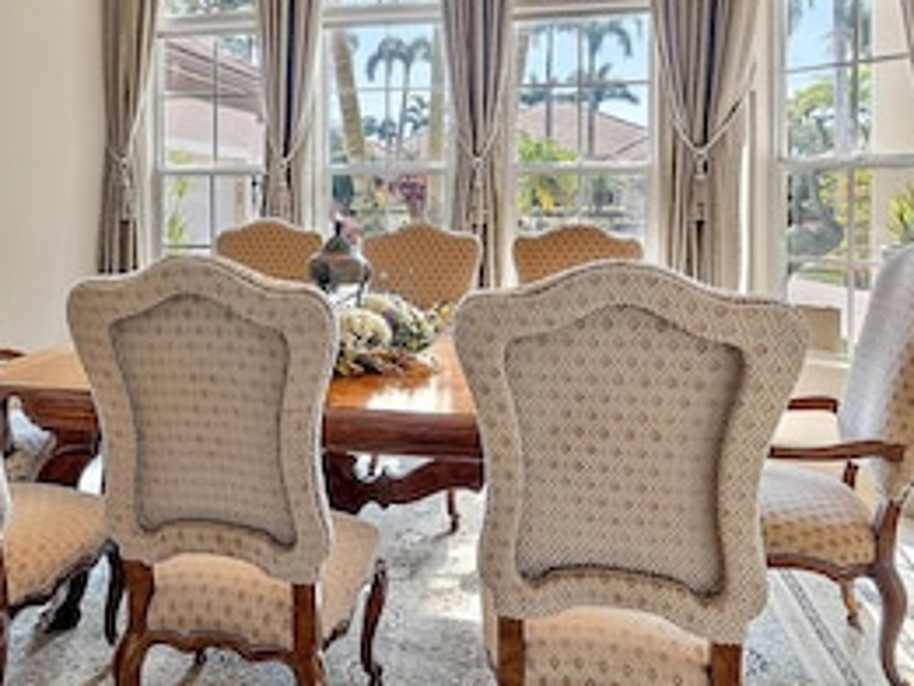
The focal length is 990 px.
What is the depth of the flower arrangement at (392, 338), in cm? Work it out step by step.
Opposite edges: (338, 333), (438, 333)
True span: about 28.6 cm
Span in the image = 438 - 338 = 100 px
Distance = focal length * true span / span in the image = 990 * 28.6 / 100 = 283.1 cm
